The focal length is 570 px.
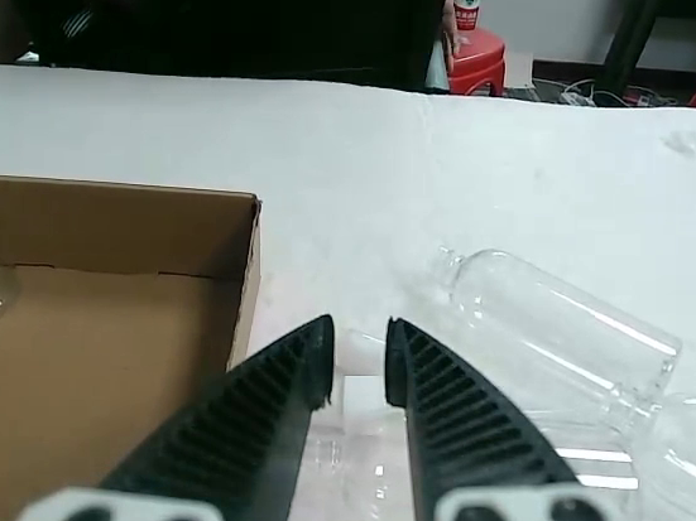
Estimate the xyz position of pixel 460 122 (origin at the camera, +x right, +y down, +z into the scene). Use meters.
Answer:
(0.086, -0.105, 0.433)

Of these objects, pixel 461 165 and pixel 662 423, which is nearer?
pixel 662 423

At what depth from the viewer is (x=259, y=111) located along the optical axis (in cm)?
41.5

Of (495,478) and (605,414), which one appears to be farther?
(605,414)

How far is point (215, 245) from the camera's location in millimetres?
263

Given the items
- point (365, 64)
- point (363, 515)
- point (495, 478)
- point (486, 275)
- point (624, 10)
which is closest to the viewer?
point (495, 478)

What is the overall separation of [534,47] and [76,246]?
202.2 cm

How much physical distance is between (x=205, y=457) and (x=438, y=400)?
0.144 ft

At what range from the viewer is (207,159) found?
366 mm

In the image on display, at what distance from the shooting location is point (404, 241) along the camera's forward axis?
1.075 ft

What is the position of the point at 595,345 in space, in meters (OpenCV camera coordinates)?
(0.124, 0.042, 0.284)

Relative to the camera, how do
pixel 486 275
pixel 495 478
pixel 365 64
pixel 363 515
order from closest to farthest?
pixel 495 478
pixel 363 515
pixel 486 275
pixel 365 64

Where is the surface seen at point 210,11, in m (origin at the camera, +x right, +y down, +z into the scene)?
(-0.135, -0.244, 0.562)

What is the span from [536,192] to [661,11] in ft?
5.67

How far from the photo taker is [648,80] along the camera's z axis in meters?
1.89

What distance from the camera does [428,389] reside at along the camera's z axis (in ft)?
0.37

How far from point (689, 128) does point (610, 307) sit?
25.6 centimetres

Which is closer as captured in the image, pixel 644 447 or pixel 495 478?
pixel 495 478

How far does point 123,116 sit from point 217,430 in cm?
34.4

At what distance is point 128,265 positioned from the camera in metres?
0.27

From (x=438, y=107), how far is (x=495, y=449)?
0.39 metres

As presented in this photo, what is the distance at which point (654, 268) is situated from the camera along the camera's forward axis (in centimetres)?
33.2

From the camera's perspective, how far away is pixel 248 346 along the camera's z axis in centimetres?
25.8
